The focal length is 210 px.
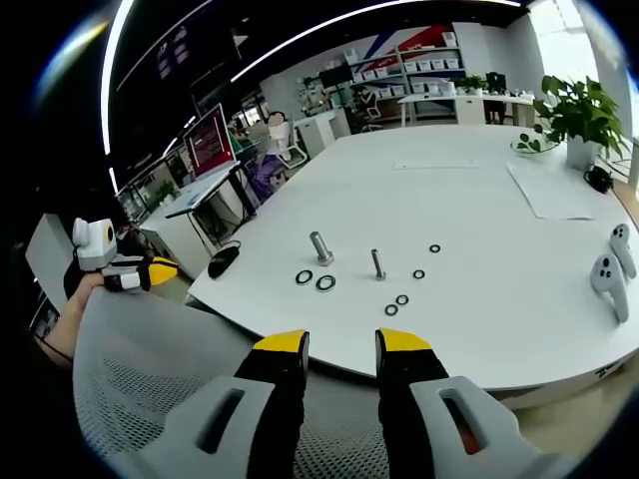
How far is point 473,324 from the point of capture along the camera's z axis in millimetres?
217

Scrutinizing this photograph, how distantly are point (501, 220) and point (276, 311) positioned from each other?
47.6cm

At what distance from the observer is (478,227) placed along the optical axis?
34.0cm

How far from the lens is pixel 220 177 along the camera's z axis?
63.7 centimetres

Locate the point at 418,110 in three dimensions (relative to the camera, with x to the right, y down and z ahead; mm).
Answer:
(2079, -3106, 4111)

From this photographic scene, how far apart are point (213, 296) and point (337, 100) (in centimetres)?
432.7

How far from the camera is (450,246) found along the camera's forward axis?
33.3cm

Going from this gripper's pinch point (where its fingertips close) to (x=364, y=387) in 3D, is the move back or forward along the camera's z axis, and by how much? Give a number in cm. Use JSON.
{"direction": "forward", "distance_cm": 8.3}

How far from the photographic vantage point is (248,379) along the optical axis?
2.43 inches

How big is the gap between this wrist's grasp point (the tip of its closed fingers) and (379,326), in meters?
0.168

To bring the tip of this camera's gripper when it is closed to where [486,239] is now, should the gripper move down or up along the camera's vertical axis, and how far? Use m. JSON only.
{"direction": "up", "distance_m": 0.054}

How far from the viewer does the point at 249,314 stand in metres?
0.361

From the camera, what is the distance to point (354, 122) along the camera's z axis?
4092 millimetres

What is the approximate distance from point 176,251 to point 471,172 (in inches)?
93.67

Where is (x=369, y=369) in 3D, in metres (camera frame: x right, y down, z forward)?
(0.047, 0.165, 0.226)

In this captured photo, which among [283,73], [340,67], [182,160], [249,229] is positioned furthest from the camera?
[283,73]

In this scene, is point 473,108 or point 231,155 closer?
point 231,155

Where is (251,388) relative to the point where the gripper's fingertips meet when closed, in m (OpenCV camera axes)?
(-0.040, -0.002, -0.071)

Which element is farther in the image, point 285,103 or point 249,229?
point 285,103

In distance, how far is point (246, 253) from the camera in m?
0.535

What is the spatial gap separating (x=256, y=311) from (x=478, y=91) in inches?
149.40

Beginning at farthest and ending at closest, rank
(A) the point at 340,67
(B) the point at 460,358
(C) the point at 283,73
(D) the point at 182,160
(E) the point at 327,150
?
(C) the point at 283,73 → (D) the point at 182,160 → (A) the point at 340,67 → (E) the point at 327,150 → (B) the point at 460,358

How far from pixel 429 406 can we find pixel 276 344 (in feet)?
0.236

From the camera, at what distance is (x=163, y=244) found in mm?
1807

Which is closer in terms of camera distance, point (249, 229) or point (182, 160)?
point (249, 229)

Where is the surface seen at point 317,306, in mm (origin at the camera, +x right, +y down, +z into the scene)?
(-26, 112, 332)

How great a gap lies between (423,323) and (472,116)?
10.356ft
